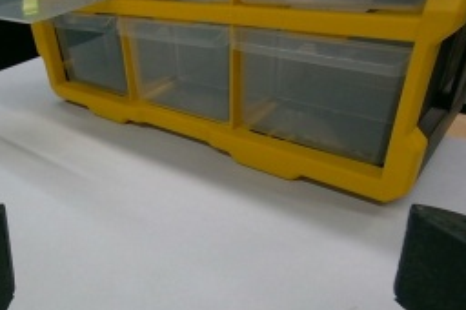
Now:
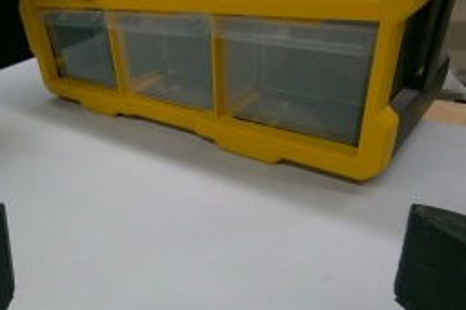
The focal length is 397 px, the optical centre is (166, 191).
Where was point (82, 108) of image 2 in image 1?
[90, 113]
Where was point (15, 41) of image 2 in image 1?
[20, 39]
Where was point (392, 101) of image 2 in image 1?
[420, 122]
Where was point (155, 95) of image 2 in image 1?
[167, 104]
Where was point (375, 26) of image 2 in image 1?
[409, 46]
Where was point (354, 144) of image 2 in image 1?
[378, 165]
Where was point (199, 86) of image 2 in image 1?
[214, 97]
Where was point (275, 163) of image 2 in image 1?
[293, 179]
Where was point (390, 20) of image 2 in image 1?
[426, 41]
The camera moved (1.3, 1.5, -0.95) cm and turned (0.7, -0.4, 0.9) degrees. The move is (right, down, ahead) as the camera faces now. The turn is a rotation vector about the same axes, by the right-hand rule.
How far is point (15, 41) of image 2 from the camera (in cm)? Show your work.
In image 1: (20, 39)
Lens distortion: small
Without the rotation = (20, 39) rotated by (-0.7, 0.4, -0.9) degrees = (21, 47)
Parallax in x = 21 − 15 = 6 px, too small to triangulate
Depth ≈ 136.7 cm
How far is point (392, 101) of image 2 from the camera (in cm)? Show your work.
In image 1: (420, 122)
Lens distortion: small
Without the rotation = (420, 122) rotated by (-0.7, 0.4, -0.9) degrees = (422, 123)
Parallax in x = 422 − 392 = 30 px
Pixels from centre = 422 − 166 = 256 px
Depth = (focal length × move right − pixels from centre × move ahead) ÷ parallax = (397 × 1.3 − 256 × (-0.95)) ÷ 30 = (516.1 − (-243.2)) ÷ 30 = 759.3 ÷ 30 = 25.3 cm
